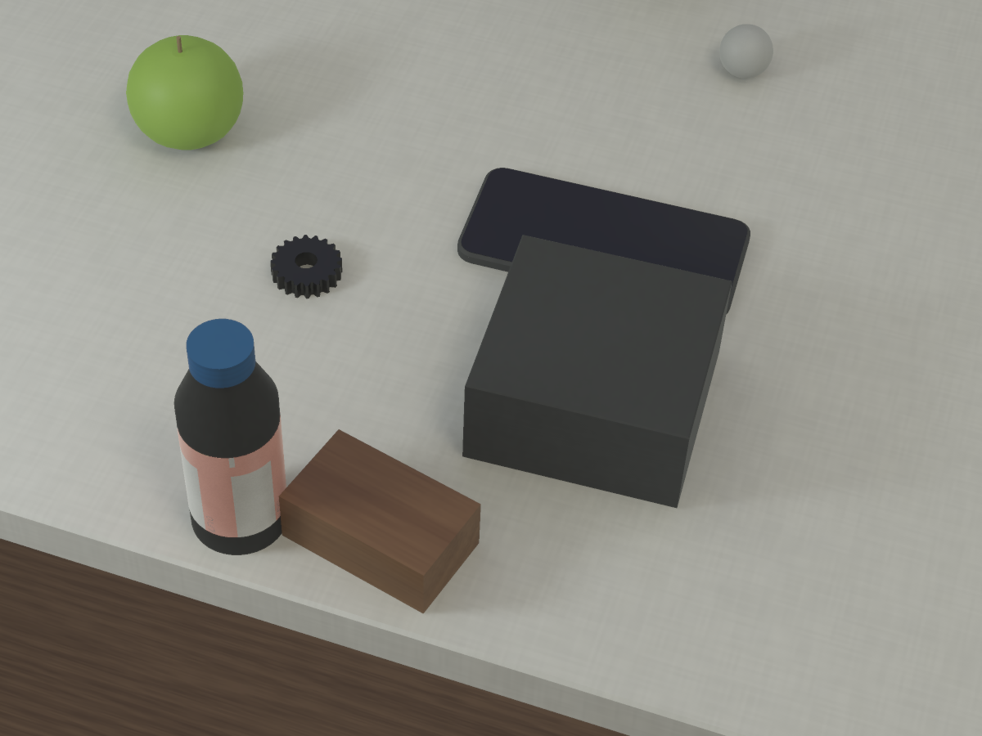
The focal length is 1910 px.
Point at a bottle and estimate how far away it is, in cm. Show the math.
Pixel: (230, 441)
Edge pixels: (179, 441), (281, 432)
Size in the image = √((281 − 179)² + (441 − 432)²) = 102 px
True size ≈ 4.7 cm
Distance from the camera = focal length × true size / size in the image = 1910 × 4.7 / 102 = 88.0 cm
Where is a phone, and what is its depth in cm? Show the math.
Pixel: (597, 226)
Edge pixels: (470, 211), (740, 272)
Size in the image = √((740 − 470)² + (272 − 211)²) = 277 px
True size ≈ 15.6 cm
Distance from the camera = focal length × true size / size in the image = 1910 × 15.6 / 277 = 107.6 cm
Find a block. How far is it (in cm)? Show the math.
Pixel: (380, 520)
Edge pixels: (299, 474), (462, 564)
Size in the image = √((462 − 299)² + (564 − 474)²) = 186 px
True size ≈ 9.0 cm
Distance from the camera = focal length × true size / size in the image = 1910 × 9.0 / 186 = 92.4 cm
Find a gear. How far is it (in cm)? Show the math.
Pixel: (310, 276)
Edge pixels: (271, 266), (341, 266)
Size in the image = 341 − 271 = 70 px
True size ≈ 3.8 cm
Distance from the camera = focal length × true size / size in the image = 1910 × 3.8 / 70 = 103.7 cm
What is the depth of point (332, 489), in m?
0.92
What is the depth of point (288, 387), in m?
1.00
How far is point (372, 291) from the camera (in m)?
1.05
